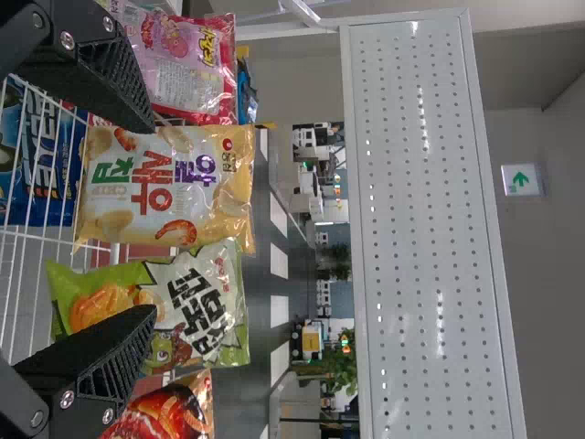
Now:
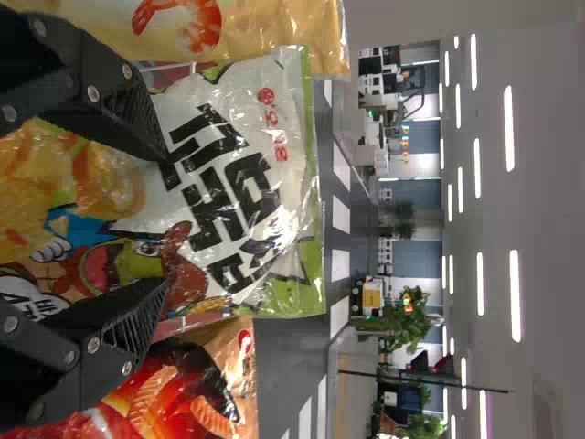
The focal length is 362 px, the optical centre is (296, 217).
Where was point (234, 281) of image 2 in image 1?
[204, 349]
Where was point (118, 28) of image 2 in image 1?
[148, 236]
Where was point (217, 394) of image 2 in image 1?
[195, 409]
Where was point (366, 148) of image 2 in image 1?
[302, 196]
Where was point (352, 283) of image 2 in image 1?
[292, 328]
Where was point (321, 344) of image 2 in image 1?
[262, 392]
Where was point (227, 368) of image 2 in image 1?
[199, 396]
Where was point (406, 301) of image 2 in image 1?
[344, 342]
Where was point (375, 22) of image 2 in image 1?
[300, 106]
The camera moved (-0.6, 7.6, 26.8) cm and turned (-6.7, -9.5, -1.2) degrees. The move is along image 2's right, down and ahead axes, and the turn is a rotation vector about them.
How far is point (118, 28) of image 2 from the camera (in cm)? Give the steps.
Match in image 1: (148, 236)
Lens distortion: small
Corrected for the turn = (148, 236) rotated by (6.7, 9.5, 1.2) degrees = (214, 191)
Parallax in y = 191 - 28 = 163 px
Pixels from centre = 191 - 217 = -26 px
Depth = (focal length * move down - pixels from centre * move ahead) / parallax = (362 * 7.6 - (-26) * 26.8) / 163 = (2751.2 - (-696.8)) / 163 = 3448 / 163 = 21.2 cm
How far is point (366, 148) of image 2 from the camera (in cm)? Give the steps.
Match in image 1: (302, 196)
Lens distortion: small
Corrected for the turn = (302, 196) rotated by (6.7, 9.5, 1.2) degrees = (364, 153)
Parallax in y = 153 - 148 = 5 px, too small to triangulate
Depth: about 681.4 cm
